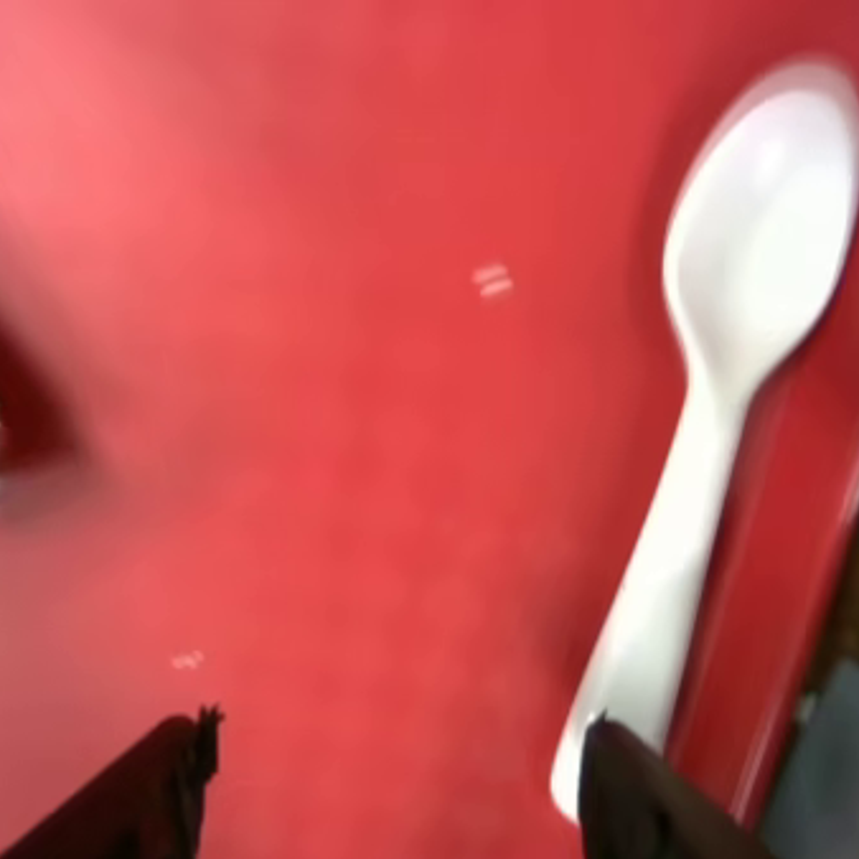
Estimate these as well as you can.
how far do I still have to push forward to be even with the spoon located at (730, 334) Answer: roughly 8.8 cm
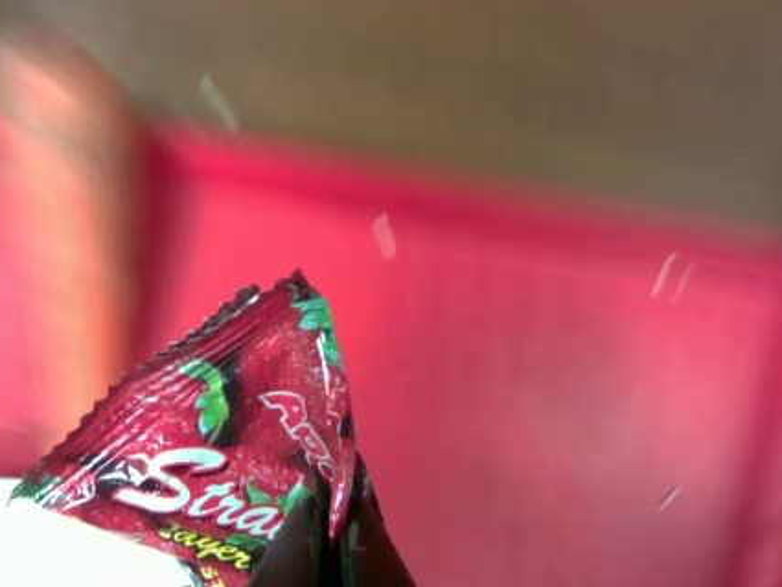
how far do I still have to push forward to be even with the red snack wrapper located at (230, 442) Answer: roughly 1.5 cm
